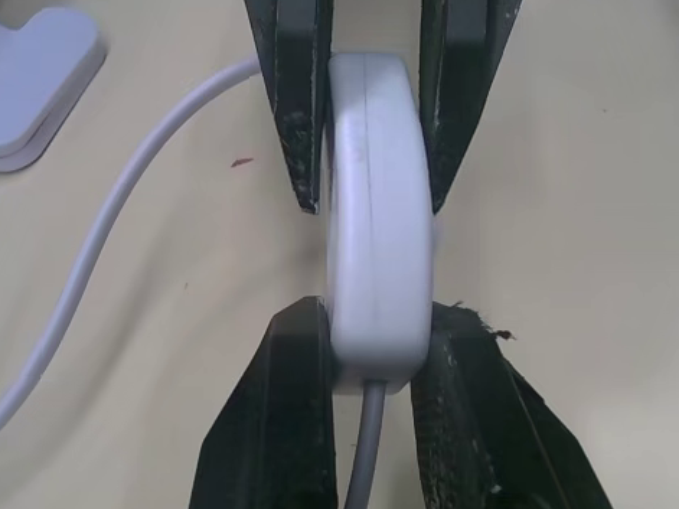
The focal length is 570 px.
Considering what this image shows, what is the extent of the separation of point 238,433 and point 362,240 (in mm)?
31

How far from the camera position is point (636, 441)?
4.80 inches

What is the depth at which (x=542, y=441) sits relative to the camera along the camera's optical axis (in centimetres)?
6.5

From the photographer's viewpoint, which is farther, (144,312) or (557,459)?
(144,312)

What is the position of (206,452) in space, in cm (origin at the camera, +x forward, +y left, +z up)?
(6.6, 1.6, -2.3)

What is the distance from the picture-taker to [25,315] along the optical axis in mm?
162

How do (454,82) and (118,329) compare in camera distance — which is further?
(118,329)

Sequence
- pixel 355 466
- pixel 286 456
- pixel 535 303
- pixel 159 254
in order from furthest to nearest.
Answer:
pixel 159 254, pixel 535 303, pixel 355 466, pixel 286 456

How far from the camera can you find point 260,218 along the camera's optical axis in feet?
0.548

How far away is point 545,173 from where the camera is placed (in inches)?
6.38

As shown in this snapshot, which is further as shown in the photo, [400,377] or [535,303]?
[535,303]

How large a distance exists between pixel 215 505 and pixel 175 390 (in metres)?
0.088

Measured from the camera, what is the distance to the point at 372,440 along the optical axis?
0.258ft

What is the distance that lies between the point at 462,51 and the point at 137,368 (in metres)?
0.111

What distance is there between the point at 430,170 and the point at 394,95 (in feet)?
0.045

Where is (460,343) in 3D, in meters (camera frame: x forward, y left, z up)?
(0.074, -0.016, -0.012)

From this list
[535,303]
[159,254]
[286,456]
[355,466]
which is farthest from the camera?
[159,254]

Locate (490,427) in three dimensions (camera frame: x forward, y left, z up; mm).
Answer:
(65, -17, -20)

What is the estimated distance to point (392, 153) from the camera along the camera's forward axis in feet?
0.284

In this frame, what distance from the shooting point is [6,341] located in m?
0.158

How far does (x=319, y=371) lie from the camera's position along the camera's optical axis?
72mm

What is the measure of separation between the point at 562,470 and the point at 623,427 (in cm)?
7.2

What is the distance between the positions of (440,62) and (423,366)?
4.6 centimetres
